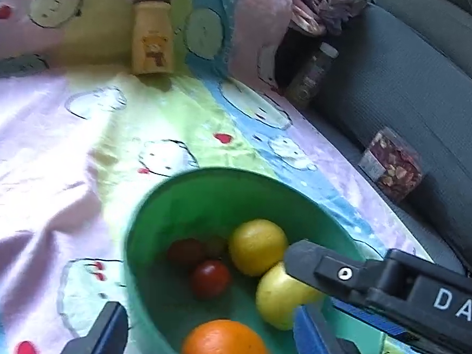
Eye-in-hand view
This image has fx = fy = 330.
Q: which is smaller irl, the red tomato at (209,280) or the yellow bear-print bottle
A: The red tomato.
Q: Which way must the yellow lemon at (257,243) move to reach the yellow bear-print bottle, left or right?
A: Left.
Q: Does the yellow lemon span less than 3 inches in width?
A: Yes.
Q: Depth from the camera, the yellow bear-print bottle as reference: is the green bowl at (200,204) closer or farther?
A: Closer.
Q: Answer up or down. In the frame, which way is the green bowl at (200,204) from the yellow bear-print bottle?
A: Down.
